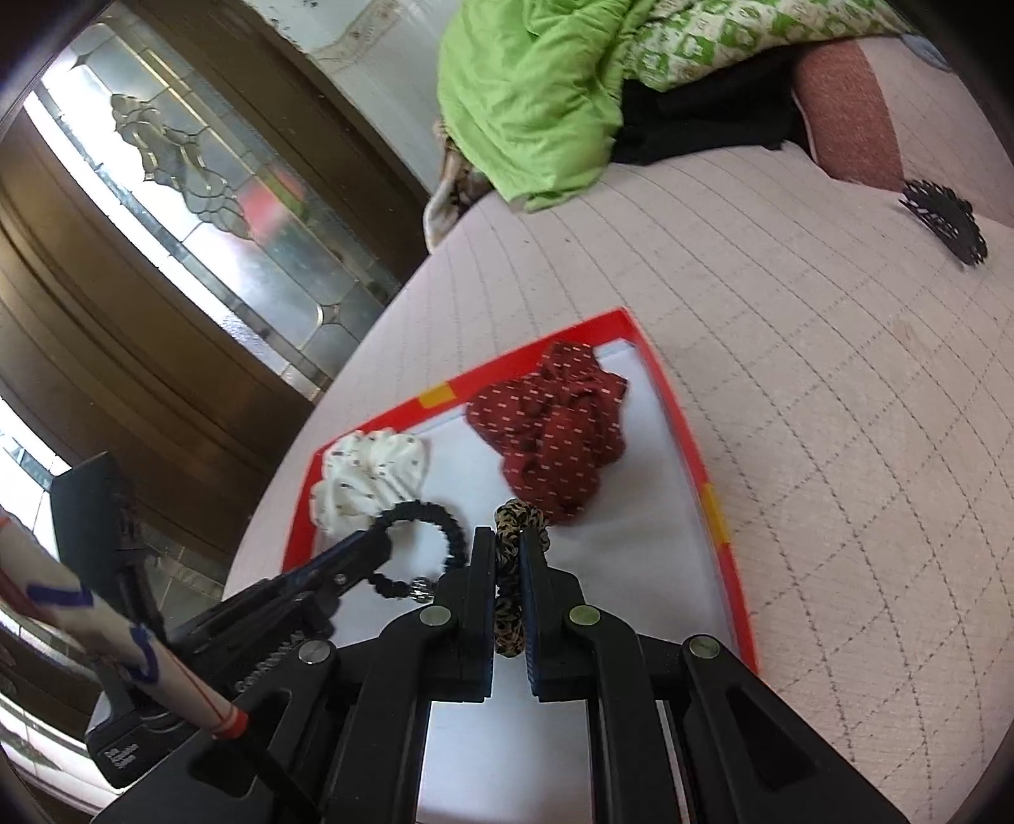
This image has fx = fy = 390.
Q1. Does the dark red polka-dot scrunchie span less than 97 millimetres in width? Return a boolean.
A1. True

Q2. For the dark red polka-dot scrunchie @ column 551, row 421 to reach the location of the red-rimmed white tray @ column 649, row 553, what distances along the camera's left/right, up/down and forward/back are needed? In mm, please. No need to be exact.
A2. 40 millimetres to the right; 56 millimetres down; 27 millimetres back

